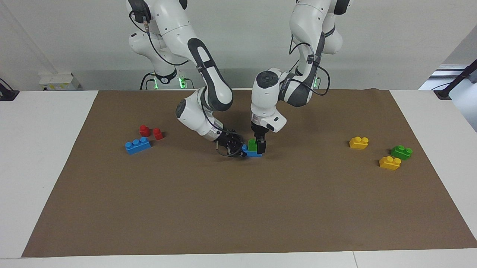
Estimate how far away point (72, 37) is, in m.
1.620
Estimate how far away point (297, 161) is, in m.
0.992
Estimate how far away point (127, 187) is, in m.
0.909
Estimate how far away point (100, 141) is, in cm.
103.1
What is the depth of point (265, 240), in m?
0.806
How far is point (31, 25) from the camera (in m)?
1.529
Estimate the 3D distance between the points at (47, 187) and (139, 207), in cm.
38.5
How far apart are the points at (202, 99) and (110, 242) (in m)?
0.591
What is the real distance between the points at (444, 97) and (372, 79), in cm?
89.0
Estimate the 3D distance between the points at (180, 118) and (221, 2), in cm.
105.3
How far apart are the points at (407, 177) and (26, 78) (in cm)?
267.6
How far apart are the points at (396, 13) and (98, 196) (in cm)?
208.5
